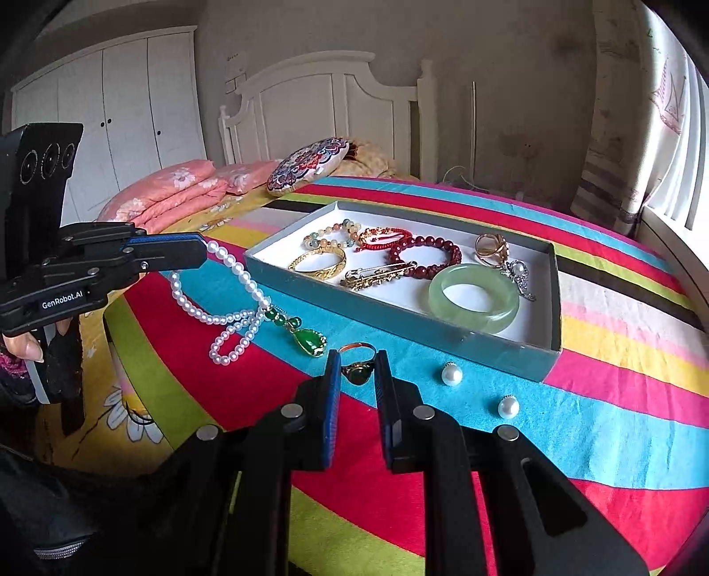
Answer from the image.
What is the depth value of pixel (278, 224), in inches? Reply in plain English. Its depth is about 16.2 inches.
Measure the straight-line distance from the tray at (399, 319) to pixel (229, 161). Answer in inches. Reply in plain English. About 83.6 inches apart.
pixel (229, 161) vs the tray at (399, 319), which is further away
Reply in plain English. Pixel (229, 161).
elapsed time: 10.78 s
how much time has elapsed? 10.78 s
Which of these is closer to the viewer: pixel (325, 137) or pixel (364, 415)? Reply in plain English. That would be pixel (364, 415).
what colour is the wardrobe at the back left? The wardrobe is white.
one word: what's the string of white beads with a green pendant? Necklace
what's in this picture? Two black grippers are working over a striped cloth in a bedroom, with a box of jewellery, a pearl necklace and a ring in view.
